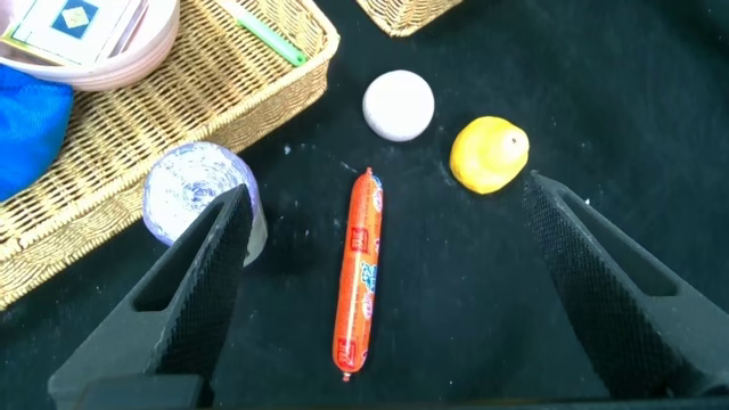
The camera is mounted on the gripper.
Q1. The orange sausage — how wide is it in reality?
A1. around 0.029 meters

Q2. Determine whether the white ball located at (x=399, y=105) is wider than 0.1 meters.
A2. no

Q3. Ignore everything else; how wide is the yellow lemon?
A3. around 0.070 meters

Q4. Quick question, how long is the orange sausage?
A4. around 0.178 meters

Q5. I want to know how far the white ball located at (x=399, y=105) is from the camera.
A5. around 0.334 meters

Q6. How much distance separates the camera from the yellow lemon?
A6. around 0.323 meters

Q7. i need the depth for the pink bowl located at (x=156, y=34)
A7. around 0.272 meters

